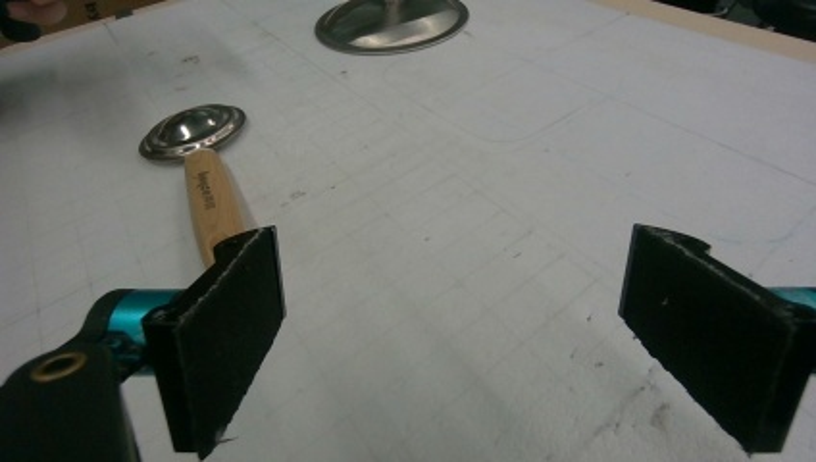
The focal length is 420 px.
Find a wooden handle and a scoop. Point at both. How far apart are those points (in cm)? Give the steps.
Wooden handle: pixel (210, 195), depth ≈ 21.4 cm
Scoop: pixel (197, 129), depth ≈ 28.9 cm
Difference across the image ≈ 6.9 cm
Depth difference = 28.9 − 21.4 = 7.5 cm
Straight-line distance = √(difference across the image² + depth difference²) = √(6.9² + 7.5²) = 10.2 cm
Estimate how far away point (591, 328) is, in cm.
17.1
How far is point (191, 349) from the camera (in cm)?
6.5
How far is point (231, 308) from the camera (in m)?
0.08
